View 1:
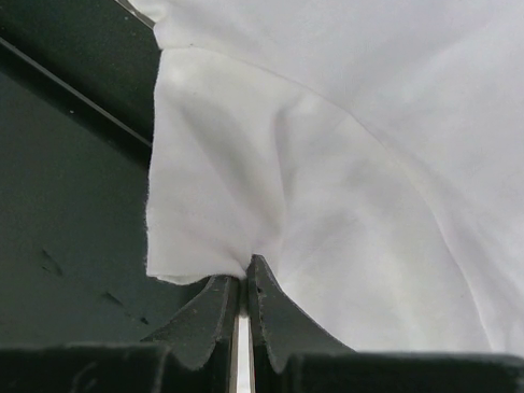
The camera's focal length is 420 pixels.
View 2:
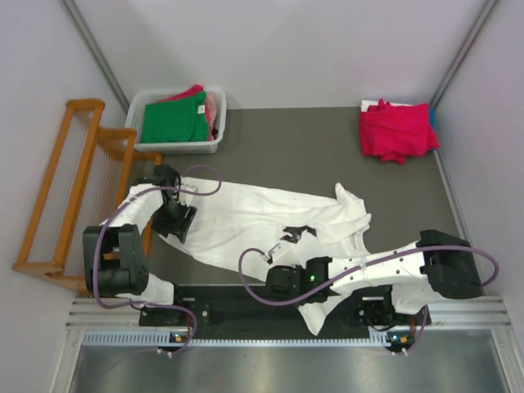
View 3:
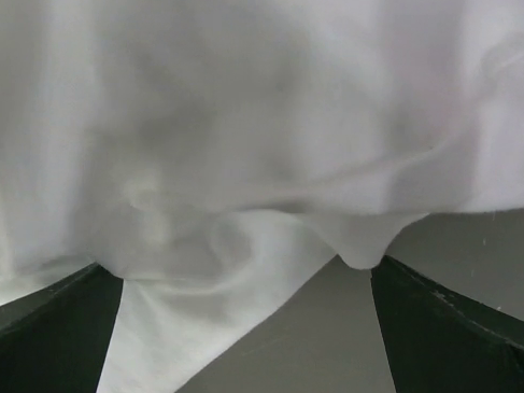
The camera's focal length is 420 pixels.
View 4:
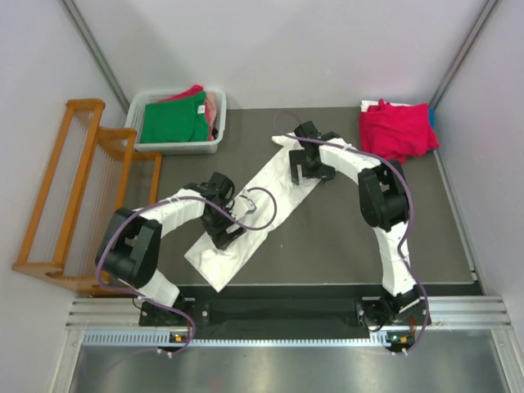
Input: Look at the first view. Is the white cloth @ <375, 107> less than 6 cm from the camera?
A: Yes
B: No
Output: B
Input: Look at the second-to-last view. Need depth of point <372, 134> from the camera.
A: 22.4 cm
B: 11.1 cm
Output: B
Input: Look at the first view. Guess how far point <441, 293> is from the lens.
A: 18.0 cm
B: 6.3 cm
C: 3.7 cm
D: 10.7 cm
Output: A
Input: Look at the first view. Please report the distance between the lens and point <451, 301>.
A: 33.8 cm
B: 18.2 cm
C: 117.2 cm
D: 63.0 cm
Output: B
